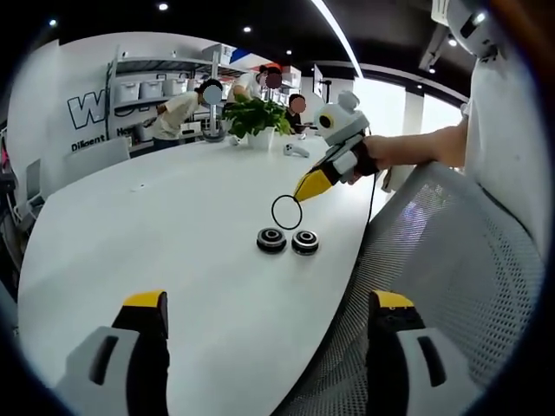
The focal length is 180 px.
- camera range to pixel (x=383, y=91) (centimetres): 380
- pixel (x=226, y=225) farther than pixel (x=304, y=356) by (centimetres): 18
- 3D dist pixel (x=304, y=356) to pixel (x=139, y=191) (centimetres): 55
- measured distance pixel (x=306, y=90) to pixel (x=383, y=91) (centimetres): 242
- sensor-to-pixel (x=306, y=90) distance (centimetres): 477
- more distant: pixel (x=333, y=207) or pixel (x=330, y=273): pixel (x=333, y=207)
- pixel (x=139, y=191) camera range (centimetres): 42
